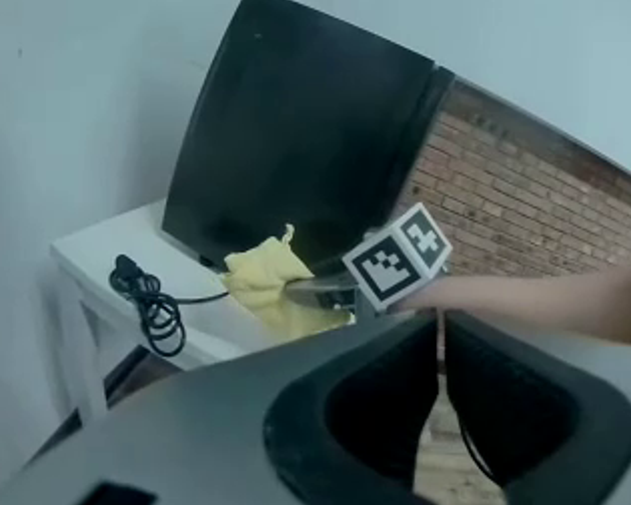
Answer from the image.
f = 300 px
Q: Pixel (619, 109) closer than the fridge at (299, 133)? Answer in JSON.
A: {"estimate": false}
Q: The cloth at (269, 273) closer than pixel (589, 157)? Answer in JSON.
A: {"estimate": true}
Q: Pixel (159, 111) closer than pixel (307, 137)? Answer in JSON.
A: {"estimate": false}
